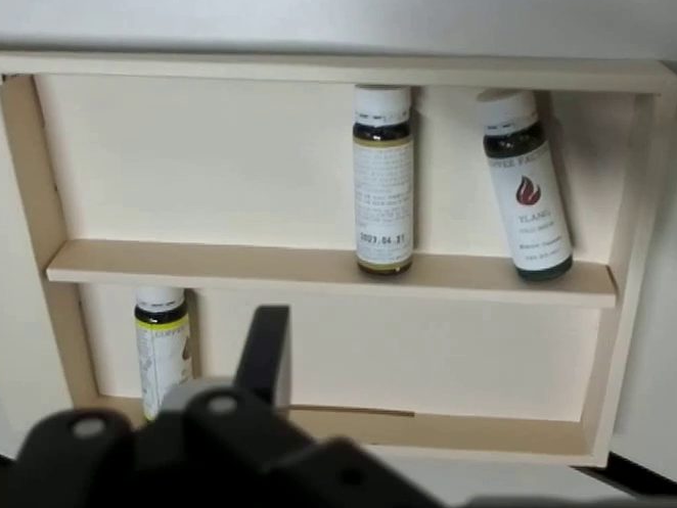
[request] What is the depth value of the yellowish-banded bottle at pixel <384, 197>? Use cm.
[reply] I'd say 29 centimeters.
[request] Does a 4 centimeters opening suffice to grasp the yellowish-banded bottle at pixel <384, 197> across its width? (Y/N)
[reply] Y.
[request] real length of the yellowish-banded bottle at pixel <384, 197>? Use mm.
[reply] It comes to about 78 millimeters.
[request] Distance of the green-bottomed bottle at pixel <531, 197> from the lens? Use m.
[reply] The camera is 0.29 meters from the green-bottomed bottle at pixel <531, 197>.
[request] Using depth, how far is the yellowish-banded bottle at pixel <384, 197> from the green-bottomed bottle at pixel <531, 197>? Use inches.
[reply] That's roughly 2 inches.
